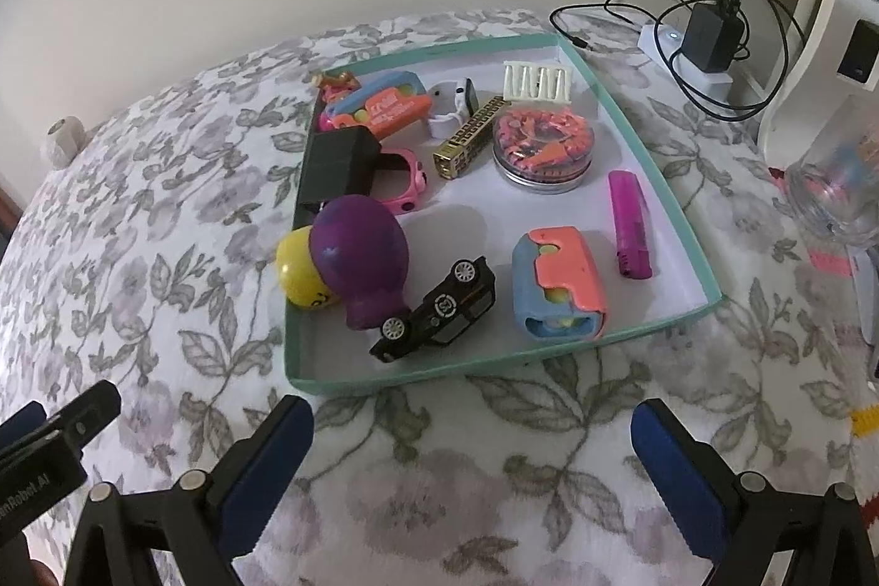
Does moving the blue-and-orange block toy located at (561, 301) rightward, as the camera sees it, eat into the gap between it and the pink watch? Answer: no
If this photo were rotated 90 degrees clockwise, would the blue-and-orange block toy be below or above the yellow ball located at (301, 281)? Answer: below
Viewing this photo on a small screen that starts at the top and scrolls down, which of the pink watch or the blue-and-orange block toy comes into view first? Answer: the pink watch
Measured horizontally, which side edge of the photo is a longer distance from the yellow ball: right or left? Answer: right
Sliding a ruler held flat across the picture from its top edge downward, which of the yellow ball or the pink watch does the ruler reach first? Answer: the pink watch
